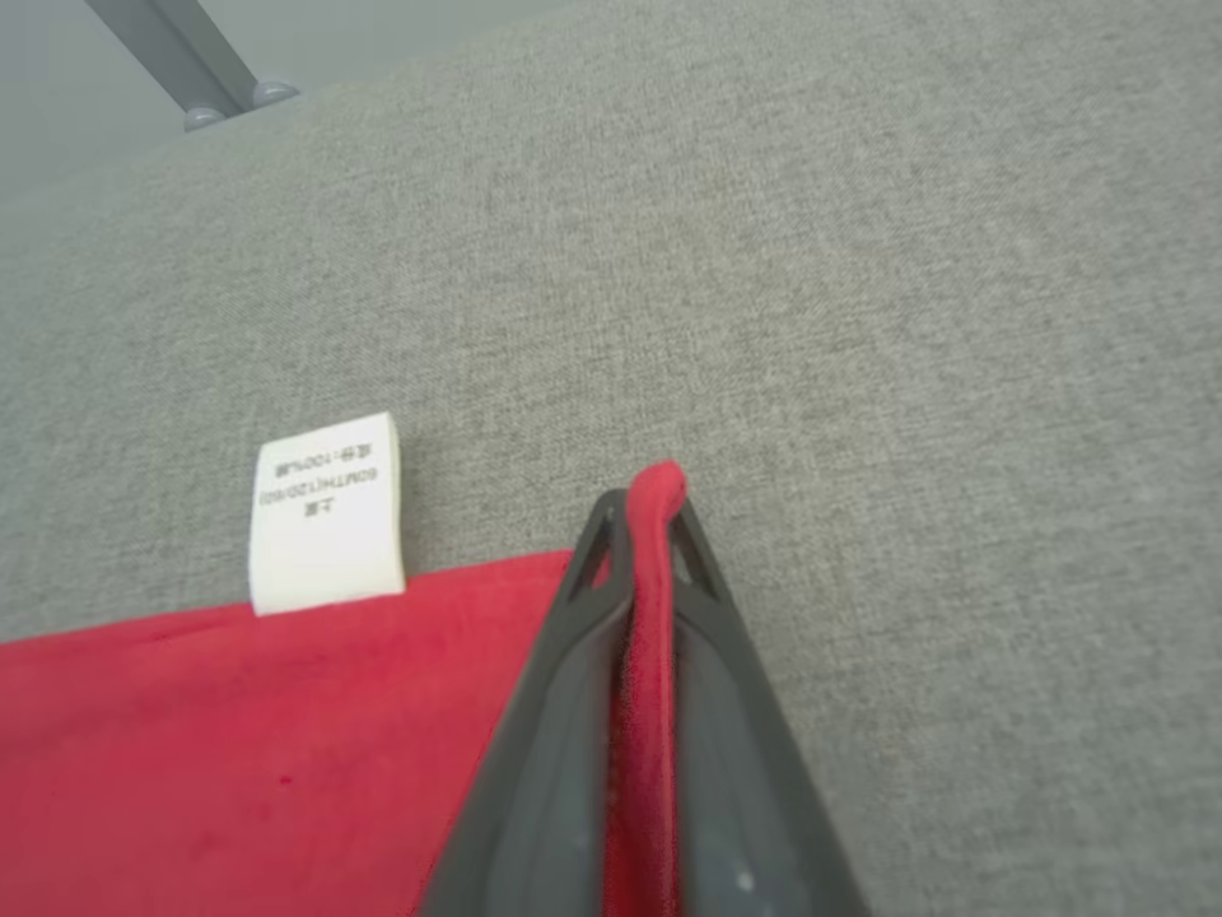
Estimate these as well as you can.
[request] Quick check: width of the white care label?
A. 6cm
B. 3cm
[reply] B.
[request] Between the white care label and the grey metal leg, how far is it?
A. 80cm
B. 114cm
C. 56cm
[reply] C.
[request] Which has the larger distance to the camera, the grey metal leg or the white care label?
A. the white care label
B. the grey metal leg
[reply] B.
